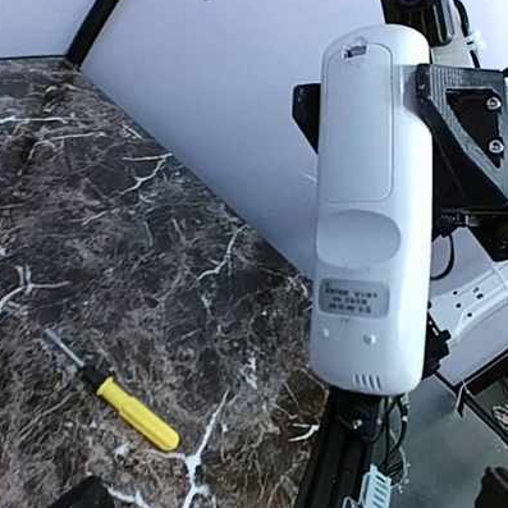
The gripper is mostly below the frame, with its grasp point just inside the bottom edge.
**Sideways adjustment for the yellow screwdriver at <132, 410>? (Unit: cm) Just the number. Use signs: + is right.**
-13.2

**What lateral offset do the fingertips have to make up to be aligned with the white remote control at <373, 236>? (Unit: cm) Just the number. Positive means right.**
2.7

**remaining gripper advance to the yellow screwdriver at <132, 410>? (Unit: cm) Just the number.**
19.8

**If the end effector travels 4.7 cm straight along where it's pointed, does it stop short of the white remote control at <373, 236>? Return a boolean.**
True

**Up or down from the gripper's aim in the wrist cam: how far to the white remote control at <373, 236>? (Unit: cm) Just the number. Count up as positive.**
3.7

